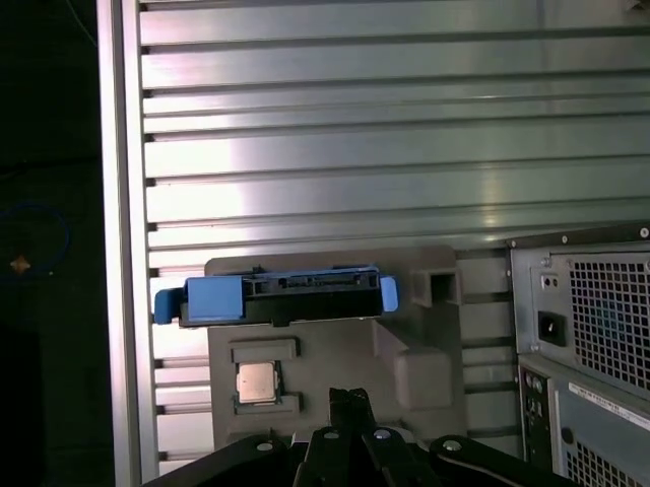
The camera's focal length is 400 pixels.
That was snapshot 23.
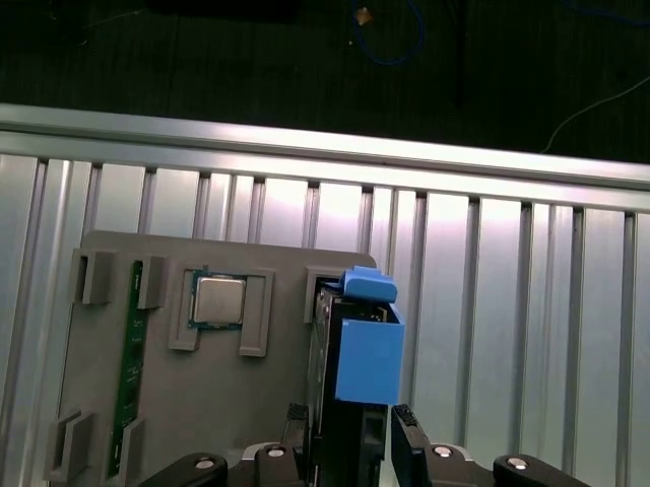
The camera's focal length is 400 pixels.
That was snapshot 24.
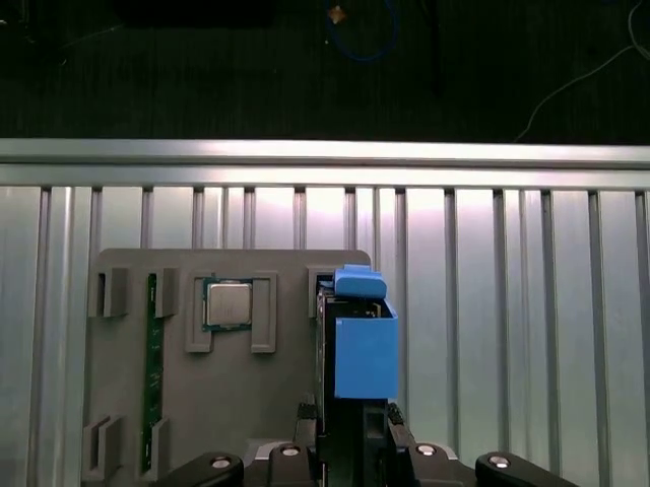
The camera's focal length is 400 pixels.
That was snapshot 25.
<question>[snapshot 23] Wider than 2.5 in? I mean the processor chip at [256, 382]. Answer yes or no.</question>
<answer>No</answer>
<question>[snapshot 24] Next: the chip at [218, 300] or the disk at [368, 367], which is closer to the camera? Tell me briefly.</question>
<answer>The disk is closest.</answer>
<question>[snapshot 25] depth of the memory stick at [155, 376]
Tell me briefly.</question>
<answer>About 11.2 in from the camera.</answer>
